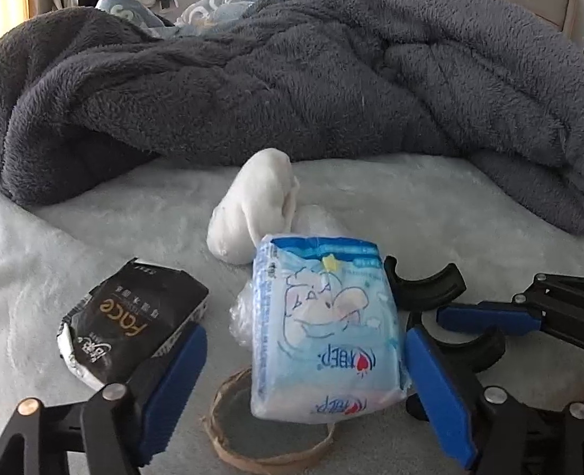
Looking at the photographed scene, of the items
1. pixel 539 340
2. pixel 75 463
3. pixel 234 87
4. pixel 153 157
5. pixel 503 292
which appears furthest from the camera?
pixel 153 157

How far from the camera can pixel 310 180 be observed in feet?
0.909

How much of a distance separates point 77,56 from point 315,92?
0.711 ft

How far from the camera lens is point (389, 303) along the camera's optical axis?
0.123 m

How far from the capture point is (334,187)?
0.270 metres

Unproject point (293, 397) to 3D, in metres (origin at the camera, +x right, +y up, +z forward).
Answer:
(0.000, -0.050, 0.094)

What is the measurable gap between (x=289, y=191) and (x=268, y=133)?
0.109 metres

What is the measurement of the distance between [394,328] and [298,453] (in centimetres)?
5.8

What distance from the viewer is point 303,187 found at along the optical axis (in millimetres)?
269

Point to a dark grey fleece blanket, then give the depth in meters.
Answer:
(279, 87), 0.281 meters

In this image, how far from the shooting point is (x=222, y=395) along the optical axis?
0.359 feet

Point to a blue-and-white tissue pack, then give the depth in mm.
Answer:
(326,325), 110 mm

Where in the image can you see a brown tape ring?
[268, 427]

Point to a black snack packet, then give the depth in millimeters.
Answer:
[136,315], 139 millimeters

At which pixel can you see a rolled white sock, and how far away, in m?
(252, 208), 0.163 m

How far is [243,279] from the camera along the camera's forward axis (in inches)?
7.30

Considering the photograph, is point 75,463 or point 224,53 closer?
point 75,463

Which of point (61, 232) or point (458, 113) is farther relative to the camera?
point (458, 113)

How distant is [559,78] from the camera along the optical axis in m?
0.174

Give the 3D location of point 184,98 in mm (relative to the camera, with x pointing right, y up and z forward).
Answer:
(-88, 112, 237)

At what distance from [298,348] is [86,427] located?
0.070m

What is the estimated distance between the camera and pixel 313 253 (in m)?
0.131
